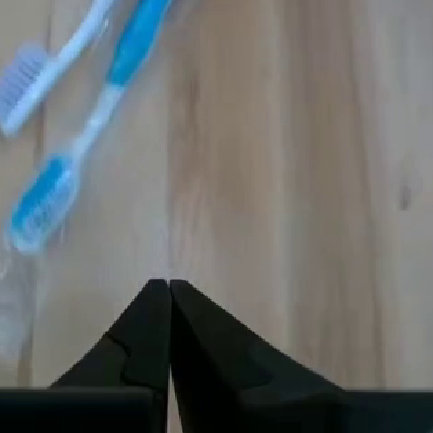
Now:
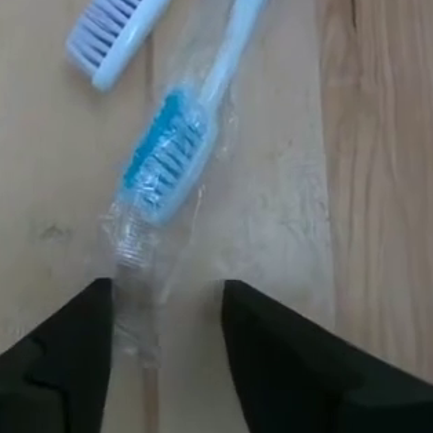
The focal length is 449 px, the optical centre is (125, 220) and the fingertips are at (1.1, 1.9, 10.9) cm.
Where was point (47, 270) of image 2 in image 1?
out of view
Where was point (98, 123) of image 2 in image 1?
[1, 162]
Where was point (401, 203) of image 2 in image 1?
[218, 230]
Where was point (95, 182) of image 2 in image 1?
out of view
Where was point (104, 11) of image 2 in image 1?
[8, 81]
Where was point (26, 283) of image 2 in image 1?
out of view
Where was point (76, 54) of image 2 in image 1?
out of view
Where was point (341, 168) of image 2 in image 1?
[178, 205]
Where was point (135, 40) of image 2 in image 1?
[31, 106]
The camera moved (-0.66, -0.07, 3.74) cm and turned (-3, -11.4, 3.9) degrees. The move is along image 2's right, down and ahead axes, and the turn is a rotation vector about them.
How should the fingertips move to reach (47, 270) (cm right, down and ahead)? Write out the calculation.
Match in image 1: out of view, so can't triangulate
Depth ≈ 11.3 cm
Right of the camera = (x - centre x) × depth / focal length = (47 - 125) × 11.3 / 449 = -2.0 cm
Down from the camera = (y - centre y) × depth / focal length = (270 - 220) × 11.3 / 449 = 1.3 cm
Offset = (right, down, depth) - fingertips = (-2.0, 1.3, 11.3) - (1.1, 1.9, 10.9) = (-3.1, -0.6, 0.4) cm
If I closed now, would that point be between the fingertips? maybe
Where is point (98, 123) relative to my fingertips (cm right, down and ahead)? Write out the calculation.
Match in image 1: (1, 162)
Lens distortion: small
With the camera's turn undone = (1, 162) rotated by (3, 11.4, -3.9) degrees = (88, 146)
Disparity in y = 146 - 123 = 23 px
Pixels from centre = 146 - 220 = -74 px
Depth = (focal length × move down - pixels from centre × move ahead) / disparity = (449 × (-0.07) - (-74) × 3.74) / 23 = (-31.43 - (-276.76)) / 23 = 245.33 / 23 = 10.7 cm
Right of the camera = (x - centre x) × depth / focal length = (98 - 125) × 10.7 / 449 = -0.6 cm
Down from the camera = (y - centre y) × depth / focal length = (123 - 220) × 10.7 / 449 = -2.3 cm
Offset = (right, down, depth) - fingertips = (-0.6, -2.3, 10.7) - (1.1, 1.9, 10.9) = (-1.7, -4.2, -0.2) cm
If I closed now, would that point be between the fingertips? no
